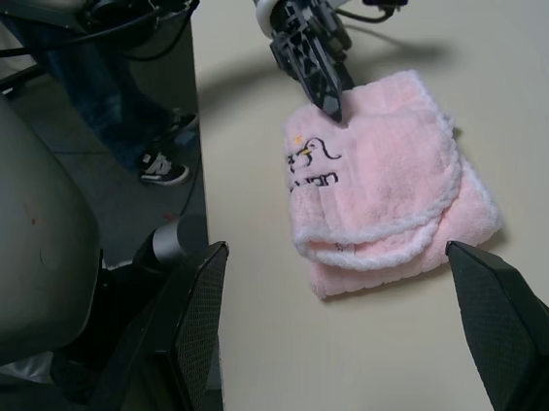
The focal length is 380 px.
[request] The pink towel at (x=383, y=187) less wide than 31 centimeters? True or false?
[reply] true
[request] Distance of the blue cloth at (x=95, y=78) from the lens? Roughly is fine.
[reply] 111 centimeters
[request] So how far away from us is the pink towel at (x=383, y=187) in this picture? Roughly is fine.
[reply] 28 centimeters
